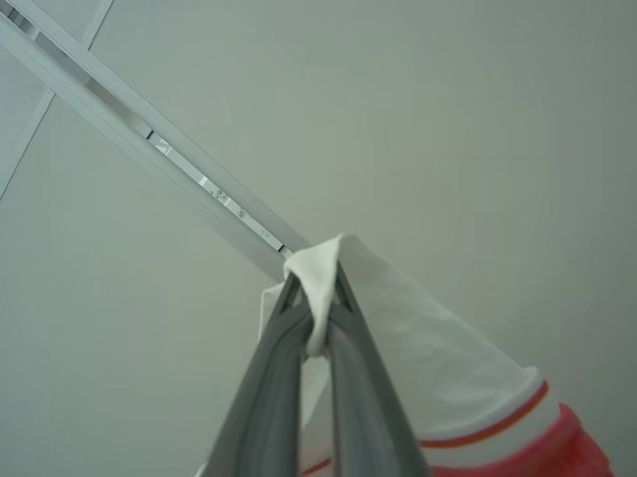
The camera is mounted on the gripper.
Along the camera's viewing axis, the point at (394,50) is 17 inches out.
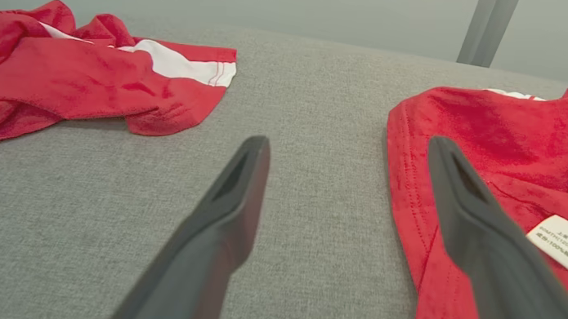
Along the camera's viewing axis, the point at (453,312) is 7 inches out.
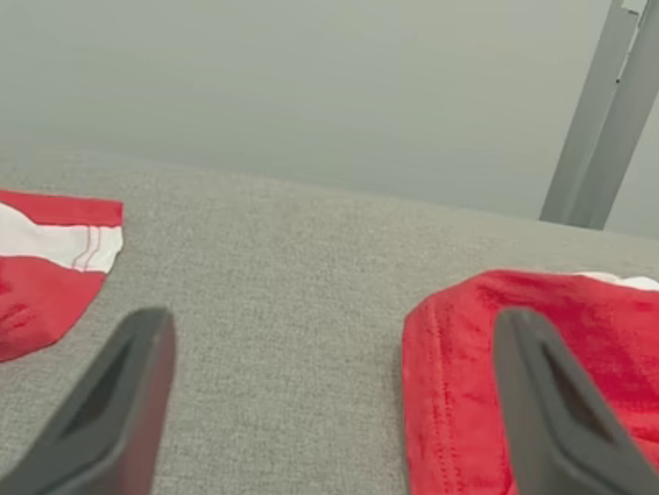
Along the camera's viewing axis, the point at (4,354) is 12 inches out.
